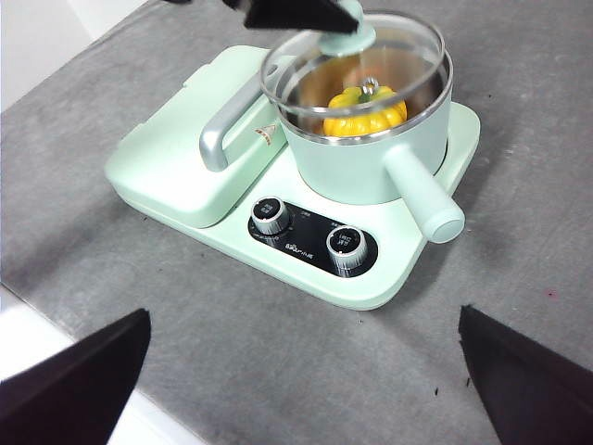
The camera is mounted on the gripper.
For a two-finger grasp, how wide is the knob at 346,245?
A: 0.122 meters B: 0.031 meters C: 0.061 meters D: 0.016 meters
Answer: B
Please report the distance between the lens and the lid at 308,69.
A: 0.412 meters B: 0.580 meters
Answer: A
